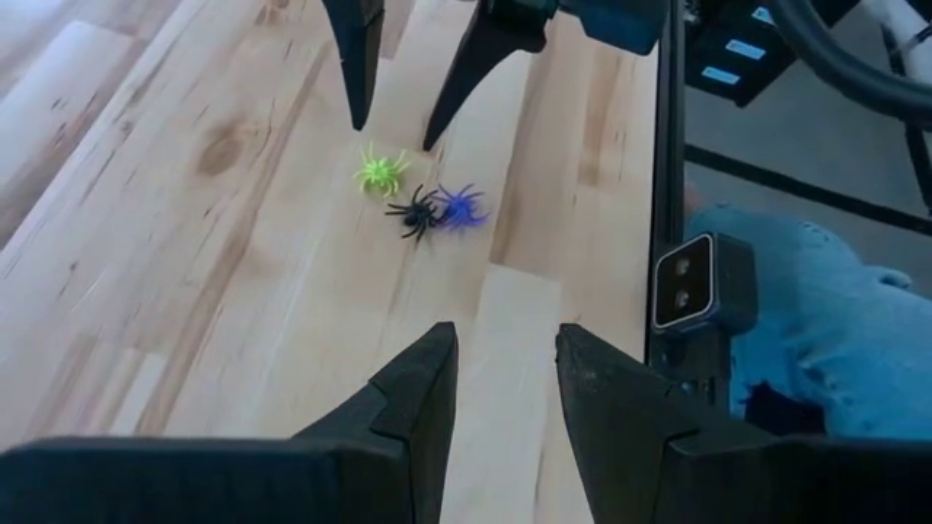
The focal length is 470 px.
<question>Coming at the green spider at column 380, row 172 from the side opposite the gripper: is that from the left or right in the image?
1: left
2: right</question>
<answer>1: left</answer>
<question>Judged from the camera's view, is the sentence 'the green spider at column 380, row 172 is not on the gripper's left' true or false?
1: true
2: false</question>
<answer>2: false</answer>
